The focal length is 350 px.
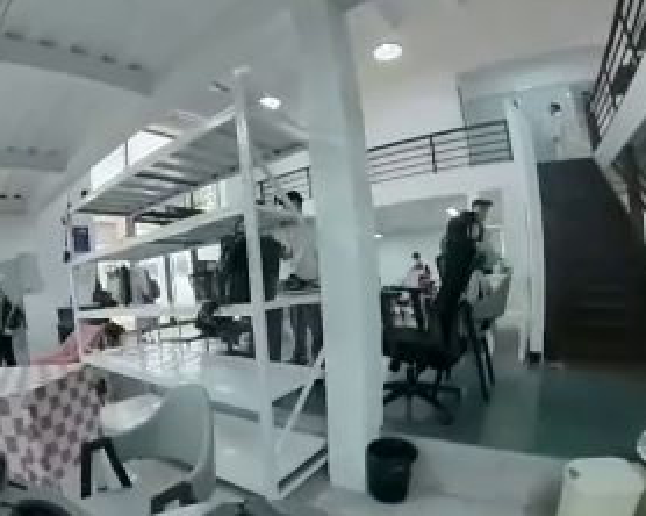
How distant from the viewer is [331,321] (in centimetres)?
169.6

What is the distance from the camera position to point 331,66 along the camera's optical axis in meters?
1.721

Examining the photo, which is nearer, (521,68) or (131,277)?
(131,277)

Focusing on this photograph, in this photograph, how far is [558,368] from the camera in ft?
8.460

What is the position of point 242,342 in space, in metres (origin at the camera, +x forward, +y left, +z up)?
(3.421, 0.804, -0.854)

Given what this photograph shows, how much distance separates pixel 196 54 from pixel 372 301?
200.9 cm

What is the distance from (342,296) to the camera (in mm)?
1674

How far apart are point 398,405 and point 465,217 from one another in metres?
1.146

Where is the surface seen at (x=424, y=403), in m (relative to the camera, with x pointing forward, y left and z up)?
(2.055, -0.649, -0.869)

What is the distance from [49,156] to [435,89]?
688.0 cm

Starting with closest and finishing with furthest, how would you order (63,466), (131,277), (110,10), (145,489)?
1. (145,489)
2. (63,466)
3. (110,10)
4. (131,277)

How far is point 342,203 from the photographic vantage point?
5.526 ft

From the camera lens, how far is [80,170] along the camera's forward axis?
336.2 cm

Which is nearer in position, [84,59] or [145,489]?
[145,489]

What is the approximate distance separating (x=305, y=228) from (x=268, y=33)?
1.290 meters

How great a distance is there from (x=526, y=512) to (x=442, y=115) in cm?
711.8

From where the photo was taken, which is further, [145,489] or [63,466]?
[63,466]

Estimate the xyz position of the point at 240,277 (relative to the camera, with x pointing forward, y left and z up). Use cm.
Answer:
(140.4, 33.3, -7.6)

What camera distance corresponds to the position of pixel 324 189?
5.680ft

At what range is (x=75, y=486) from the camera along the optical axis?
1.163m

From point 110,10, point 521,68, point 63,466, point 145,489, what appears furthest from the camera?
point 521,68

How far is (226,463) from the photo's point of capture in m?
1.628

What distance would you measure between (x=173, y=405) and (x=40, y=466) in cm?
70.4
